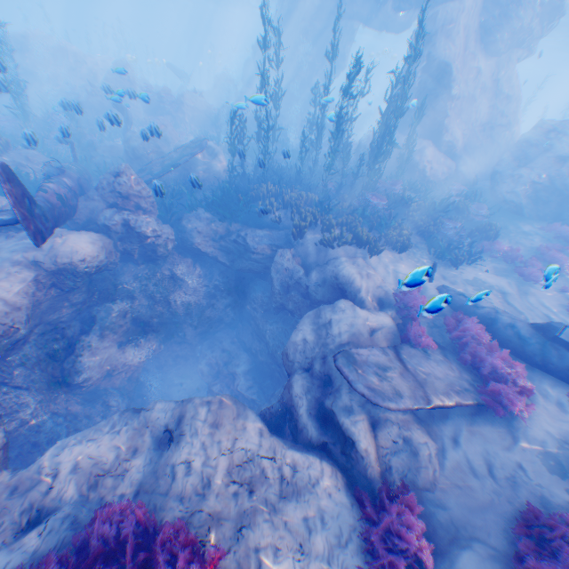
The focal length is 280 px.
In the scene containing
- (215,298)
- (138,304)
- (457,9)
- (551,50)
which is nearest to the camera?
(138,304)

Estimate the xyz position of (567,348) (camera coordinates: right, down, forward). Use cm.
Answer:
(828, 186, 832)

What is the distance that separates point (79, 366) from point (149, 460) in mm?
5029

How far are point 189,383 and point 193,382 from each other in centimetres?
25

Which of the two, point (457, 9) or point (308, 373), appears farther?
point (457, 9)

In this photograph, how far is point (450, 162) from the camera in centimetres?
1898

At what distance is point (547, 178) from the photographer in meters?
16.5

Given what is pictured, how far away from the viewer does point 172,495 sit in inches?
217

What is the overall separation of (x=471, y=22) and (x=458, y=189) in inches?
392

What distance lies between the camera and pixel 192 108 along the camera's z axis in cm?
2350

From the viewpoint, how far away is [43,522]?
507 centimetres

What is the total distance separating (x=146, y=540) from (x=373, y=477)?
442cm

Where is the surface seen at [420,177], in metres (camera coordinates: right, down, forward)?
(8.86, -6.95, 18.47)

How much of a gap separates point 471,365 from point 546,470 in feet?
9.01

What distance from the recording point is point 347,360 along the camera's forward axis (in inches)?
261

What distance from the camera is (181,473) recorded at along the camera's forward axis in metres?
5.80

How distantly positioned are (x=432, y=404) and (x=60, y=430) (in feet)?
33.7

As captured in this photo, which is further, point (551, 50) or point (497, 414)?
point (551, 50)

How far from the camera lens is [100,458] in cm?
604

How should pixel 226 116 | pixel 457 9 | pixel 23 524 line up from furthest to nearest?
pixel 226 116
pixel 457 9
pixel 23 524

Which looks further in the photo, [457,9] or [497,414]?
[457,9]

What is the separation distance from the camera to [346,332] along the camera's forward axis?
8.65 meters

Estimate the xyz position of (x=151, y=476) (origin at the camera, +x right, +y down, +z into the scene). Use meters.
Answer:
(-2.72, 3.94, 5.83)
